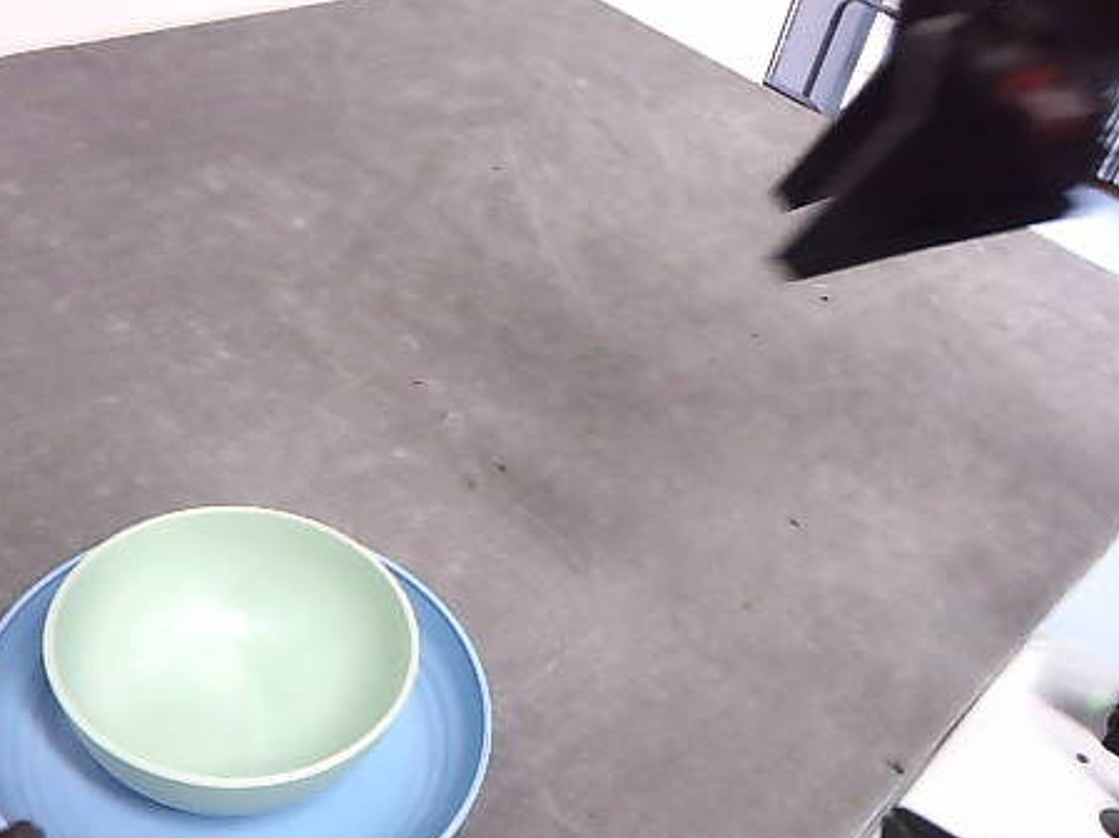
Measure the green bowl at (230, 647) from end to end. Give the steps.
Actual span ≈ 14.1 cm
Edges: (82, 742), (379, 564)
Apparent span = √((379 − 82)² + (742 − 564)²) = 346 px
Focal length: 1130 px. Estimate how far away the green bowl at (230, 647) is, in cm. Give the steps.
Depth = focal length × actual span ÷ apparent span = 1130 × 14.1 ÷ 346 = 46.0 cm
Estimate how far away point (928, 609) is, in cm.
60.0
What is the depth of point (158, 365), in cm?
61.9
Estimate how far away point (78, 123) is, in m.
0.78
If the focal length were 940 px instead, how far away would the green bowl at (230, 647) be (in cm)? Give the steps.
Depth = focal length × actual span ÷ apparent span = 940 × 14.1 ÷ 346 = 38.3 cm
